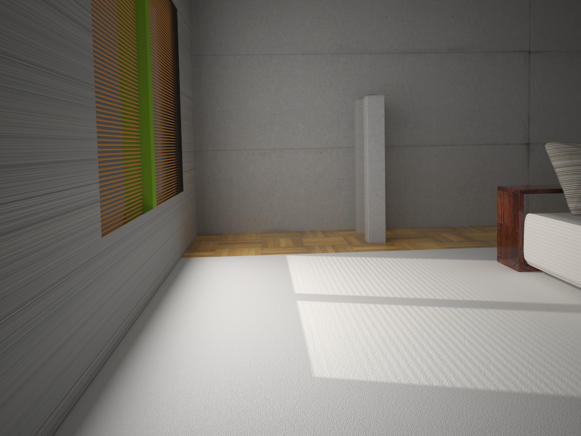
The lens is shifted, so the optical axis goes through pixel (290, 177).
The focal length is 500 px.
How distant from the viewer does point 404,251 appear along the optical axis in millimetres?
5249

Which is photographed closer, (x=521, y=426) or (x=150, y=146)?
(x=521, y=426)

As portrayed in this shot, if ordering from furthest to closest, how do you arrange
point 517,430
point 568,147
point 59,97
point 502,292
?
1. point 568,147
2. point 502,292
3. point 59,97
4. point 517,430

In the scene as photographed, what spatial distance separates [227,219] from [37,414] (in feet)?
15.5

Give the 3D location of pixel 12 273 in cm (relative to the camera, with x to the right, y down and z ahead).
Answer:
(-94, 33, 170)

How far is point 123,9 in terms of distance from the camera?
3.81 m

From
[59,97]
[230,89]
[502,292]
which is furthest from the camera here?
[230,89]

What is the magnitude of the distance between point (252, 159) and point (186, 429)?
15.4ft

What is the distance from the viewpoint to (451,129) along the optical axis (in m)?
6.67

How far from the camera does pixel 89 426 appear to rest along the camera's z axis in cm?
206

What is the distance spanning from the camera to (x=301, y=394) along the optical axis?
2.29 m

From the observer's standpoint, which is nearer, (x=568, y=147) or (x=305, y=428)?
(x=305, y=428)

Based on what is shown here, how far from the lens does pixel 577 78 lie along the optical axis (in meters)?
6.72

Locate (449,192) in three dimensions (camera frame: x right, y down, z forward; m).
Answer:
(2.13, 0.20, 6.72)

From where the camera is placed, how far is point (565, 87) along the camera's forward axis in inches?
265

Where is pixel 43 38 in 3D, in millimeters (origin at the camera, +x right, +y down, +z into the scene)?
(-982, -553, 1997)

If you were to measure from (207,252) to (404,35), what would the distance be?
3.75 metres

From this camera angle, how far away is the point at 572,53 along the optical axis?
6.70 m

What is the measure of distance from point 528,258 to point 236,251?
286 centimetres

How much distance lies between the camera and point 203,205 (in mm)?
6538

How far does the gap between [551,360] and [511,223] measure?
203 cm

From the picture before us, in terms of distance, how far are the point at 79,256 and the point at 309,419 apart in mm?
1256
